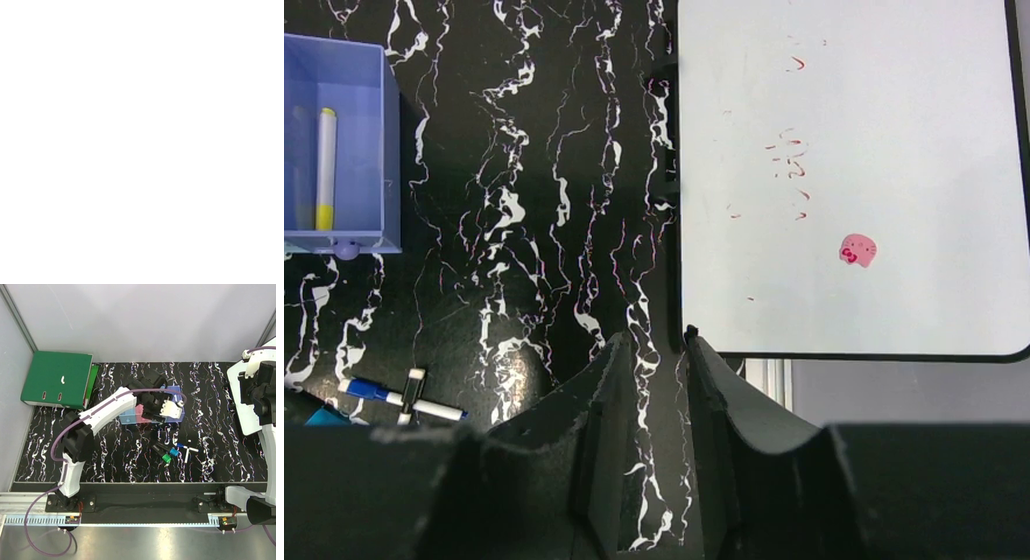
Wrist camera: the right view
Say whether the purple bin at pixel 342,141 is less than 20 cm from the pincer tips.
no
